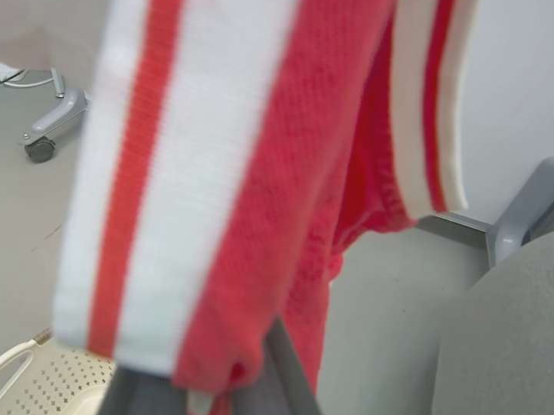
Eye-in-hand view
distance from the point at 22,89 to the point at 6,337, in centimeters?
Straight line: 81.6 centimeters.
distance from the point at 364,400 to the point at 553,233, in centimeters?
Straight line: 31.9 centimeters.
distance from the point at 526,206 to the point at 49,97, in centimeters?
Straight line: 115.1 centimeters.
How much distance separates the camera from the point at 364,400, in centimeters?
54.9 centimeters, roughly.
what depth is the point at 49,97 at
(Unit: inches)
I'd say 38.8 inches.
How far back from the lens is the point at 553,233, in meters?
I'd say 0.414 meters.
